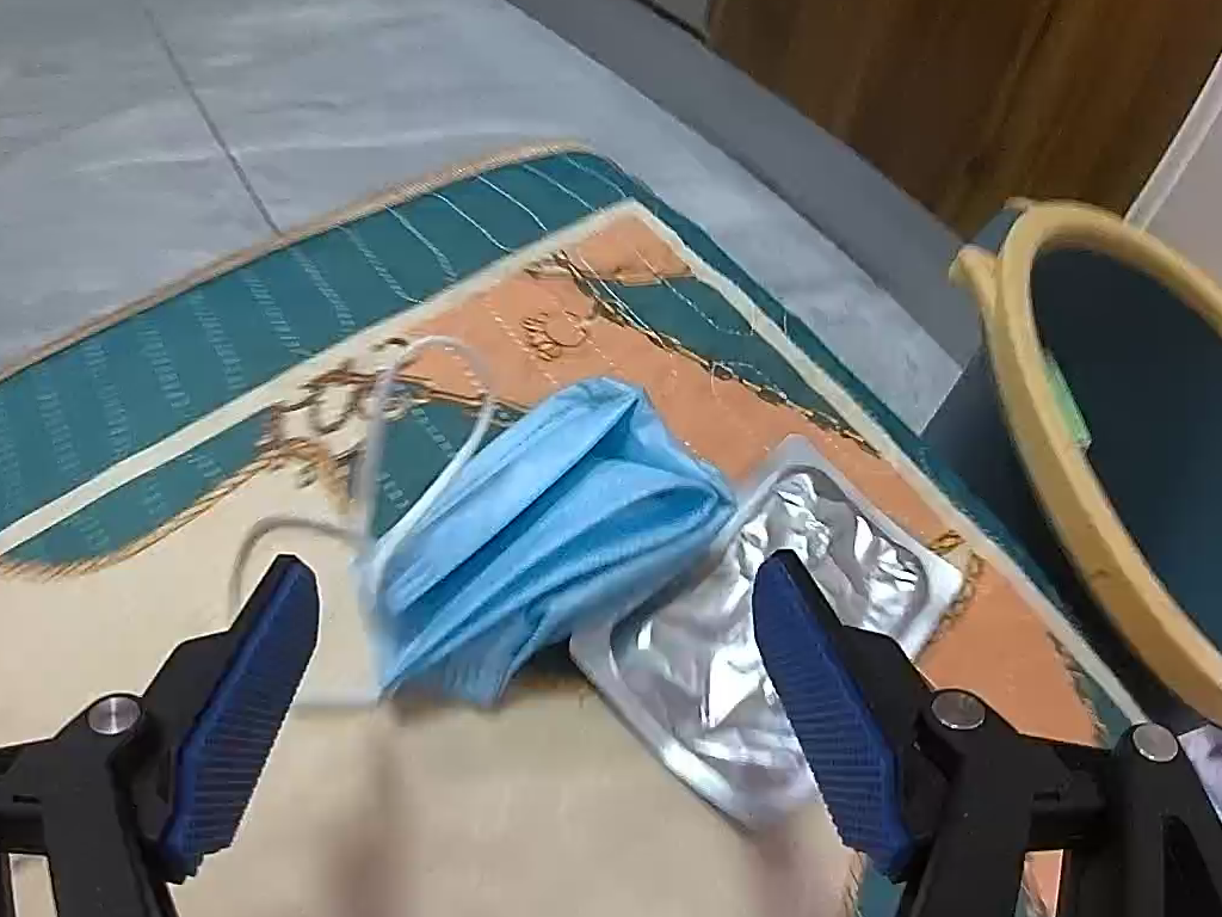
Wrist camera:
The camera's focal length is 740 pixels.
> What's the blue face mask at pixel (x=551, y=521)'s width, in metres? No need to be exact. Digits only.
0.05
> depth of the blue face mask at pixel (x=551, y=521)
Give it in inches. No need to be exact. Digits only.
6
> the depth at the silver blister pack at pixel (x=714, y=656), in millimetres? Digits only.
158
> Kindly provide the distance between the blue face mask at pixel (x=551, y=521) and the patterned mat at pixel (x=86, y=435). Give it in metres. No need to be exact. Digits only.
0.14
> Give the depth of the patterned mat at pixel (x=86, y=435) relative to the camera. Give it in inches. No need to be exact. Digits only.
7
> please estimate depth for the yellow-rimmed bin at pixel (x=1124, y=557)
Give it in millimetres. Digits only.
157
